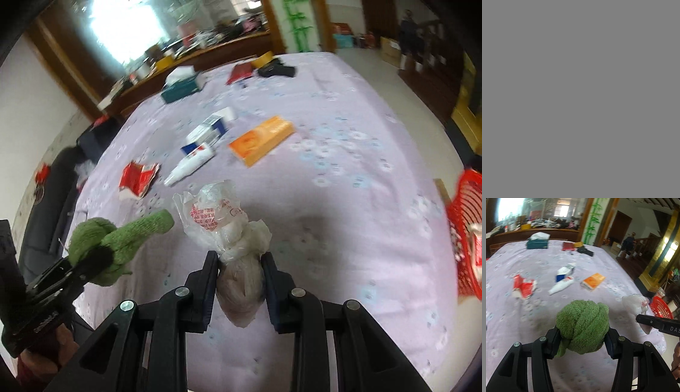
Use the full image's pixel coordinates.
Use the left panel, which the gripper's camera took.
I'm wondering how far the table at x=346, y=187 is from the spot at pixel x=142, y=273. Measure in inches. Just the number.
12.3
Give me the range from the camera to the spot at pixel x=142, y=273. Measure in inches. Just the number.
9.7
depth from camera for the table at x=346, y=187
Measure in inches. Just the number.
8.0
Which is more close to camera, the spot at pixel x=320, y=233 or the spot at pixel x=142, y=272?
spot at pixel x=320, y=233
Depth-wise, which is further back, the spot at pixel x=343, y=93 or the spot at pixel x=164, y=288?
spot at pixel x=343, y=93
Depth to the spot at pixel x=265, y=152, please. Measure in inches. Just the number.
10.6
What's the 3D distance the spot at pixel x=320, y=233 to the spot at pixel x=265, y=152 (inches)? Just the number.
5.8
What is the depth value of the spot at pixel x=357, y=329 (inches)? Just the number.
1.9
